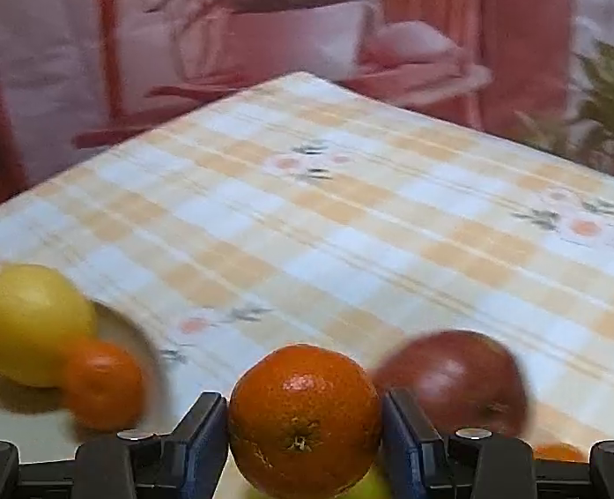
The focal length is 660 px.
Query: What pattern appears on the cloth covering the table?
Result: Checks with floral sprays
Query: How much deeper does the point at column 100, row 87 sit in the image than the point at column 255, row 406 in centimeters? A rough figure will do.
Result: 51 cm
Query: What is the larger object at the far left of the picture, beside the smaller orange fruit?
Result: It is a round yellow fruit.
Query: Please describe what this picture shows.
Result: A gripper holds an orange citrus fruit above a table with a patterned cloth, with other fruit nearby and a reddish backdrop behind.
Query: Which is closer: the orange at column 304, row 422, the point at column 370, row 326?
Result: the orange at column 304, row 422
